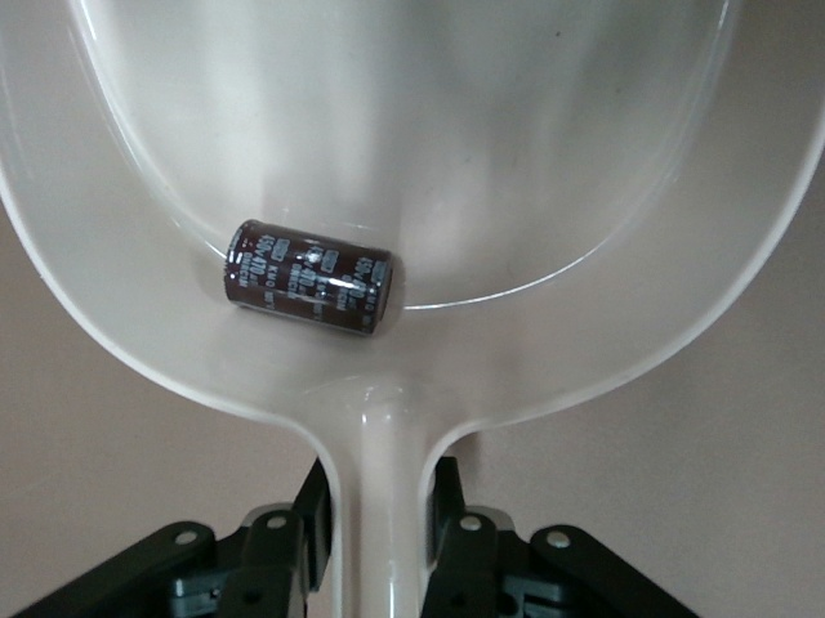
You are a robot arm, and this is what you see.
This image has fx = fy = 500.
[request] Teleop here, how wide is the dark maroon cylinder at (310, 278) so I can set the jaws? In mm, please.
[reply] ~30 millimetres.
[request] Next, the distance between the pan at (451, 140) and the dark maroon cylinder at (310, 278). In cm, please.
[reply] ~6.9 centimetres.
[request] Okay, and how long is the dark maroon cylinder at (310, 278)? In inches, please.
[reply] ~2.2 inches.
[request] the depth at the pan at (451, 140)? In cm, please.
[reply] ~17.4 centimetres.
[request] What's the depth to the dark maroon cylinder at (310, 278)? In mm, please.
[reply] ~169 millimetres.
